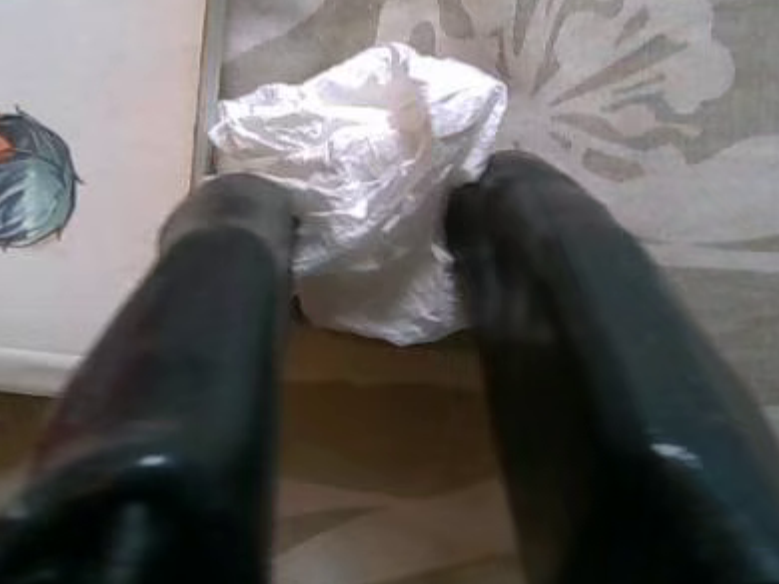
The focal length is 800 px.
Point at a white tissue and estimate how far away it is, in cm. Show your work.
Position in the image: (374, 139)
Edges: (317, 323), (371, 49)
Span in the image = √((371 - 317)² + (323 - 49)²) = 279 px
Physical span ≈ 4.1 cm
Distance from the camera = focal length · physical span / span in the image = 800 · 4.1 / 279 = 11.8 cm
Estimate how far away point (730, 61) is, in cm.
11.0
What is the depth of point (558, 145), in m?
0.11
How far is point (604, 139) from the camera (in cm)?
11.1
